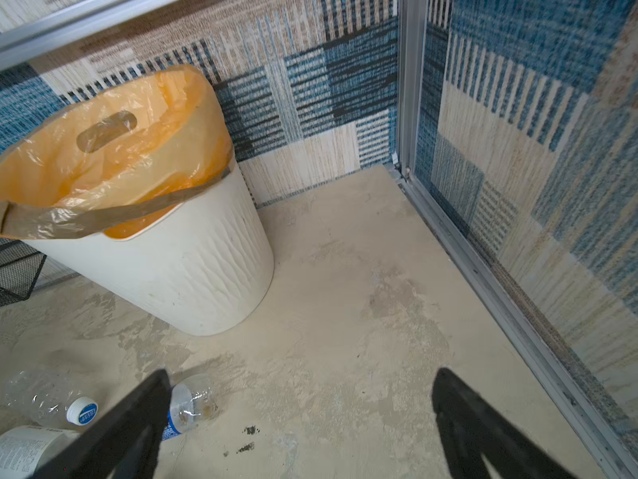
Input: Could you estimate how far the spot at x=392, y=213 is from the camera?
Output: 52.6 cm
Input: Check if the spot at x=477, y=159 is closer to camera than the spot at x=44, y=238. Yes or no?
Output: no
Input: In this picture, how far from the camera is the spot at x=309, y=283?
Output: 46.9 cm
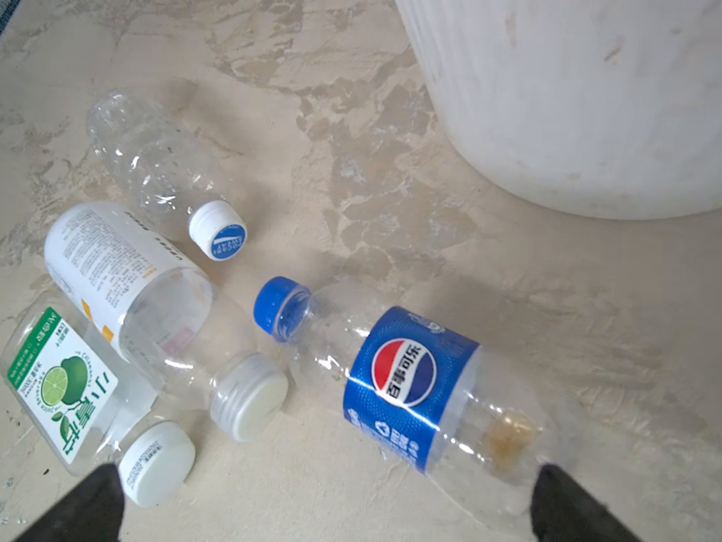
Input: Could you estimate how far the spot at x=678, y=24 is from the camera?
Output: 11.3 cm
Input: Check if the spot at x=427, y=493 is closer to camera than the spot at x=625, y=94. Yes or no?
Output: no
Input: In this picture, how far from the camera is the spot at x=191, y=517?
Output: 25.2 cm
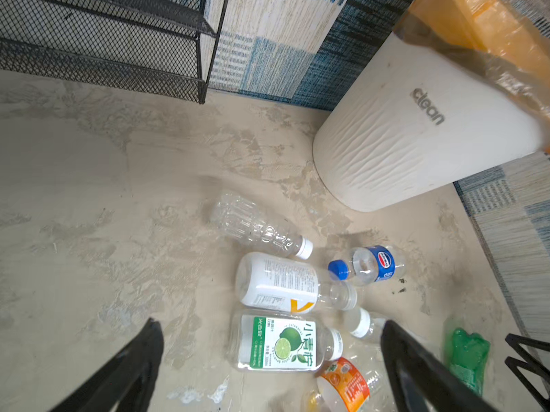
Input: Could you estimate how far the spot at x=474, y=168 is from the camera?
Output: 30.7 cm
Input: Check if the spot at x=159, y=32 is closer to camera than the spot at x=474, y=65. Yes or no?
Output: no
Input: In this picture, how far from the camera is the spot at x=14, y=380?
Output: 22.8 cm
